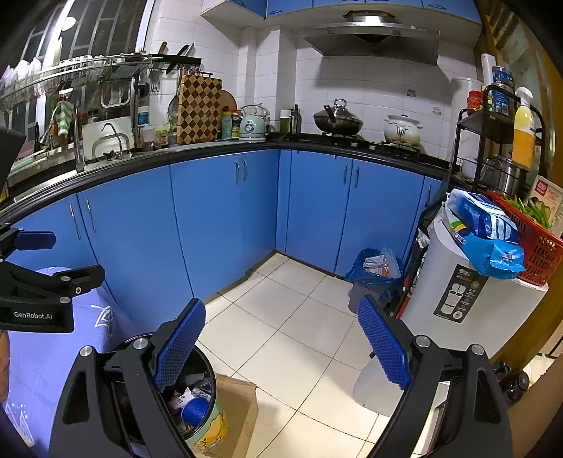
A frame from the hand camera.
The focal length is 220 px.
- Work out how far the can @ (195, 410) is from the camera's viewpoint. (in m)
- The can @ (195, 410) sits about 0.311 metres away.
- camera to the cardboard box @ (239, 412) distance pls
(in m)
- The camera is 0.398 metres from the cardboard box @ (239, 412).
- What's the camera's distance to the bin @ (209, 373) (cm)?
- Estimated at 27.3 centimetres.
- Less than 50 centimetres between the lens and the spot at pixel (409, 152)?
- No.
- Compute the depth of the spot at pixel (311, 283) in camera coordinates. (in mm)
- 1310 millimetres from the camera.
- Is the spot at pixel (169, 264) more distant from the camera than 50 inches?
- No.
